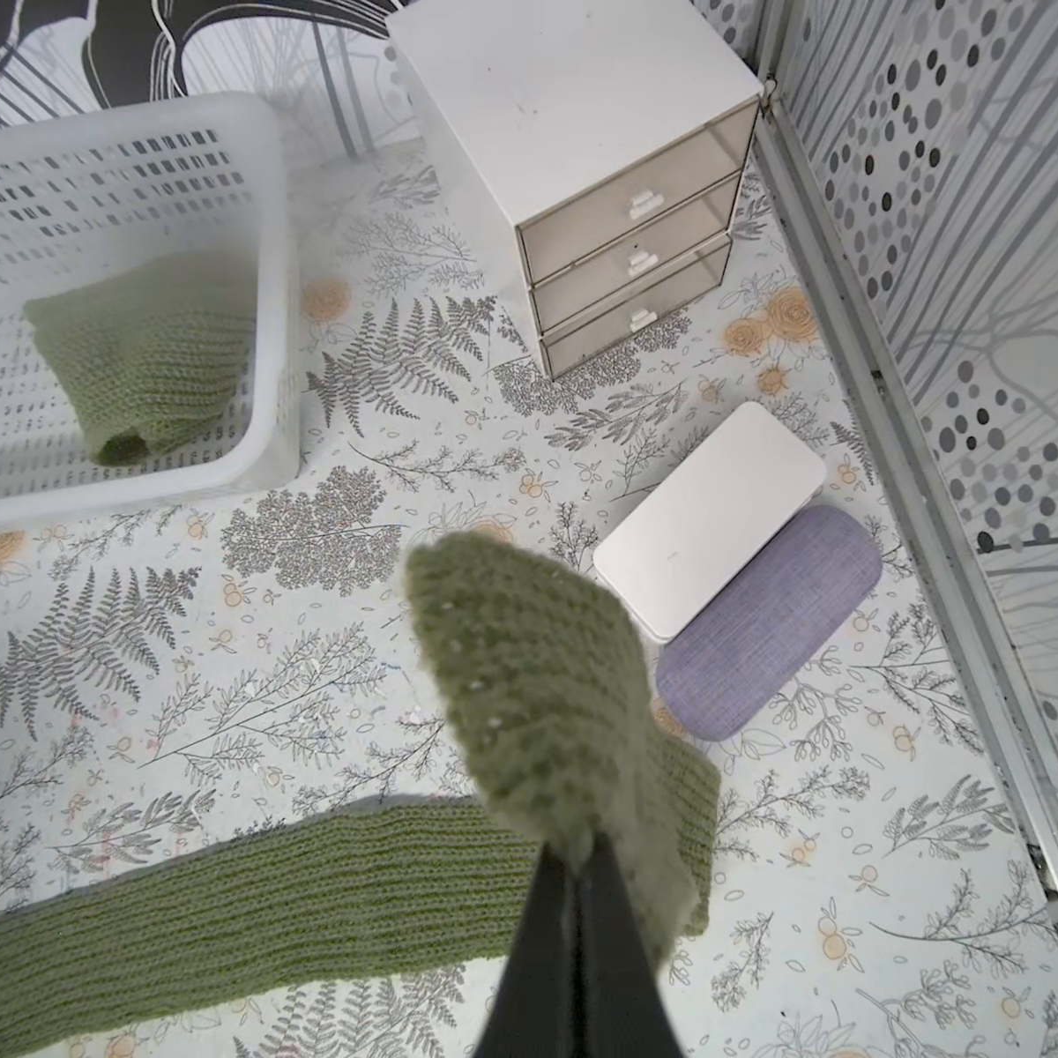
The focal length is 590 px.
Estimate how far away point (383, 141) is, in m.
0.524
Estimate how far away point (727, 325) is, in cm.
44.5
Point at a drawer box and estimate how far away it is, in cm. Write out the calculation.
Location: (685, 226)
Edges: (536, 312), (734, 198)
Apparent size = √((734 - 536)² + (312 - 198)²) = 228 px
True size ≈ 14.5 cm
Depth = focal length · true size / apparent size = 590 · 14.5 / 228 = 37.5 cm
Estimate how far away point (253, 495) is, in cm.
43.6
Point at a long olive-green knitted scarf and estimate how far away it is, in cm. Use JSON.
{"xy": [380, 890], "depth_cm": 36.0}
